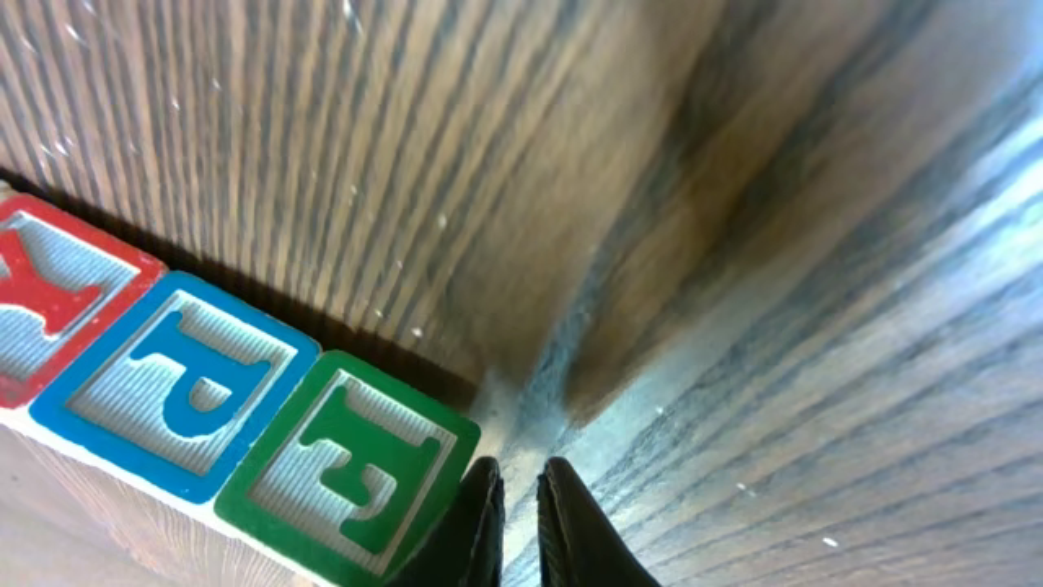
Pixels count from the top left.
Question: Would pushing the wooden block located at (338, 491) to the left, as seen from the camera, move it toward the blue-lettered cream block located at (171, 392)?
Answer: yes

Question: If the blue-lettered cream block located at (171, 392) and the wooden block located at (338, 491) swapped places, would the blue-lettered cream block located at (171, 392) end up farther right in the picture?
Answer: yes

